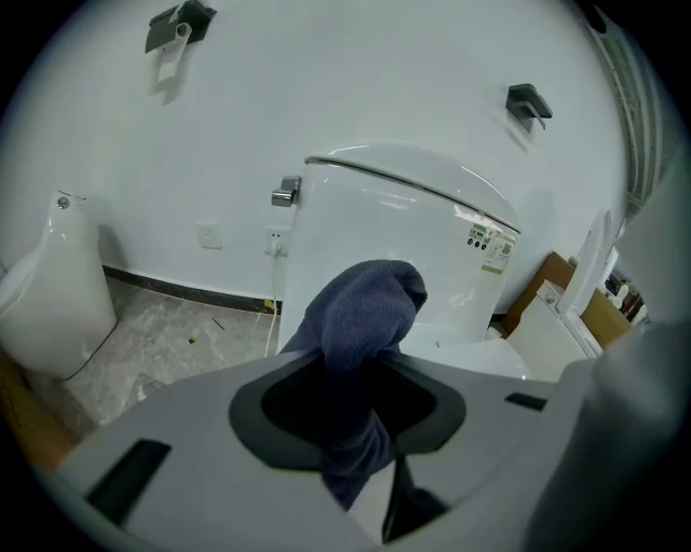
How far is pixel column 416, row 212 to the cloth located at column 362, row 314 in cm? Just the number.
15.3
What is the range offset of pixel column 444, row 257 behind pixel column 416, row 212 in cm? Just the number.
3.1
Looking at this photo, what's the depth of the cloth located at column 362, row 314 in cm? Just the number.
8.6
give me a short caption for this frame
A gripper holds a dark blue cloth in front of a white toilet.
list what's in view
A gripper with a dark blue cloth, white toilets, wall-mounted holders, a wall outlet with a cord, and a cardboard box.
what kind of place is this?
It's a room with white walls, a grey marbled floor and bathroom fixtures.
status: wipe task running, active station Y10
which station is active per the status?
Station Y10
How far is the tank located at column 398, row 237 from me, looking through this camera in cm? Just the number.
18.8
